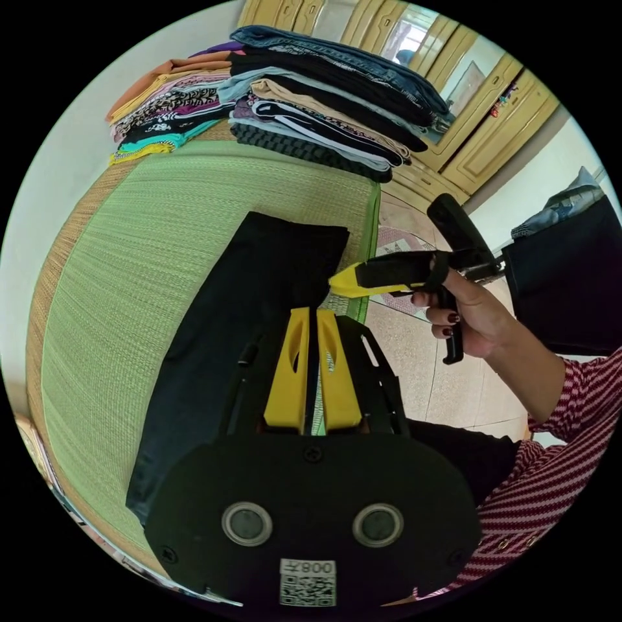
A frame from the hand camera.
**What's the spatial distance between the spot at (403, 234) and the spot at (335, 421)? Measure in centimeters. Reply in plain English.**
Close to 122.7 centimeters.

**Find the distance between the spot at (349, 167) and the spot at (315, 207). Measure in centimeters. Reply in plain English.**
~15.5 centimeters

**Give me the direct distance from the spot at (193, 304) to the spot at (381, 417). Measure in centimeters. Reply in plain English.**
That's roughly 25.3 centimeters.

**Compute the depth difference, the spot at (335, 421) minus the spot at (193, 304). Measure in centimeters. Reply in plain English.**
Approximately -15.6 centimeters.

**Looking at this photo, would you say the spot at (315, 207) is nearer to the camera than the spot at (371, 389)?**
No

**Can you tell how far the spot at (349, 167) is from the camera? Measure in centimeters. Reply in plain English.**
About 31.2 centimeters from the camera.

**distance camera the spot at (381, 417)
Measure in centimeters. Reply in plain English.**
Roughly 6.1 centimeters.

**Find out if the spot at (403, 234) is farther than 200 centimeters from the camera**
No

